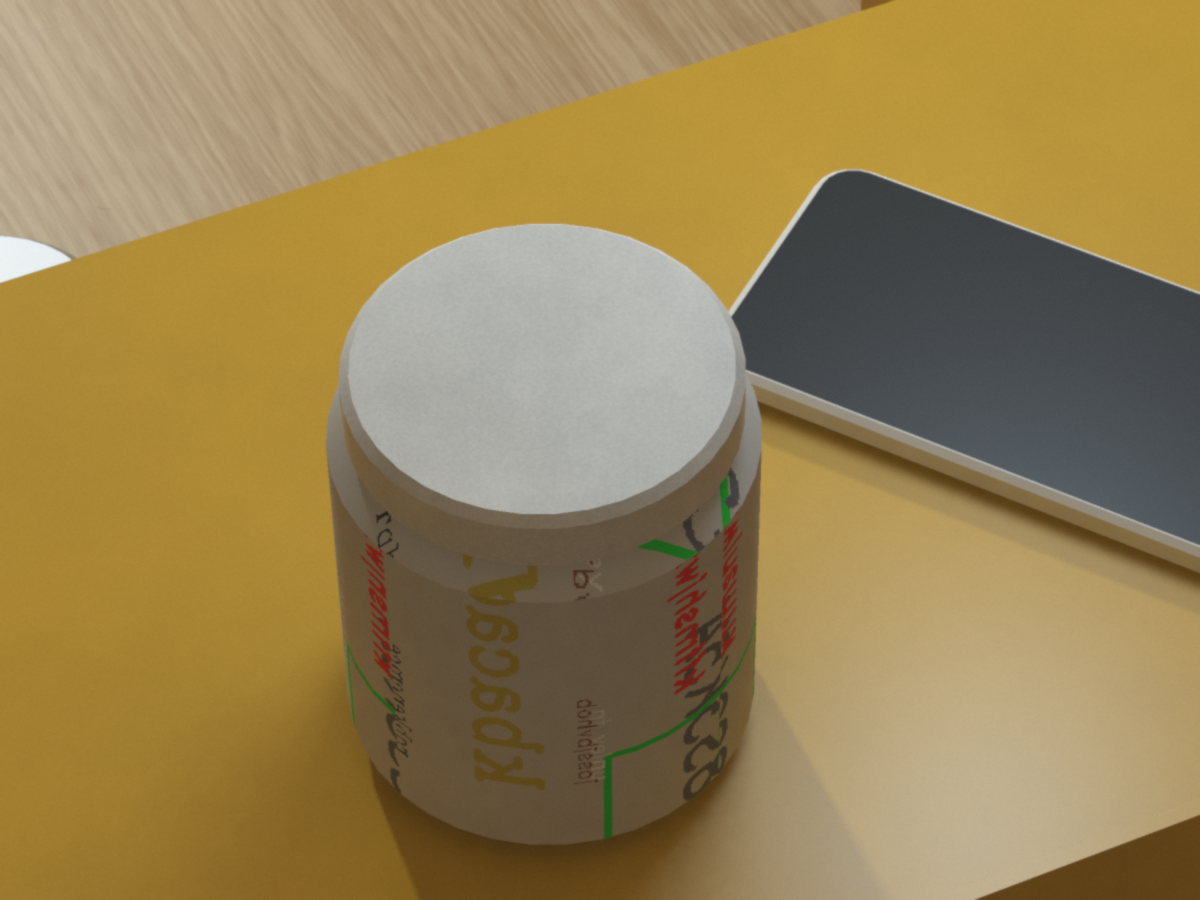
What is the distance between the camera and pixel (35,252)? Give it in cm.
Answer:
142.1 cm or so.
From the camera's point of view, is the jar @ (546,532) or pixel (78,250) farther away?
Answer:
That's pixel (78,250).
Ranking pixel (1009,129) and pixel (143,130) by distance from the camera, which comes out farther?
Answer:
Pixel (143,130), by depth.
